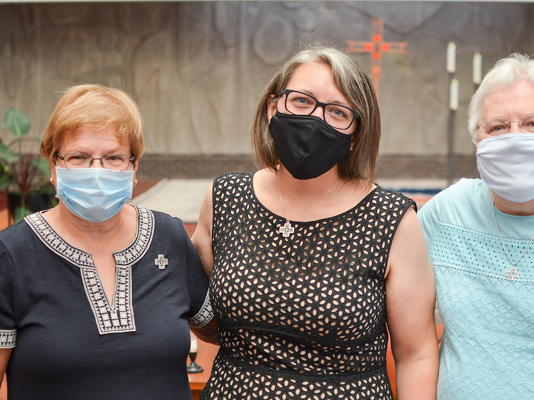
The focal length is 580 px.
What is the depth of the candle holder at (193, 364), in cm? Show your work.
Opposite edges: (195, 352), (195, 373)
Real size ≈ 8.2 cm
Size in the image = 373 − 352 = 21 px
Distance from the camera = focal length × real size / size in the image = 580 × 8.2 / 21 = 226.5 cm
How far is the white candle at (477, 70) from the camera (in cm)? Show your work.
Opposite edges: (477, 52), (477, 84)
Real size ≈ 30.5 cm
Size in the image = 84 − 52 = 32 px
Distance from the camera = focal length × real size / size in the image = 580 × 30.5 / 32 = 552.8 cm
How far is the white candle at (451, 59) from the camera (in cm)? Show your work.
Opposite edges: (451, 41), (451, 73)
Real size ≈ 31.5 cm
Size in the image = 73 − 41 = 32 px
Distance from the camera = focal length × real size / size in the image = 580 × 31.5 / 32 = 570.9 cm
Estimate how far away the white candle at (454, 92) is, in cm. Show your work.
Opposite edges: (454, 78), (454, 110)
Real size ≈ 34.6 cm
Size in the image = 110 − 78 = 32 px
Distance from the camera = focal length × real size / size in the image = 580 × 34.6 / 32 = 627.1 cm
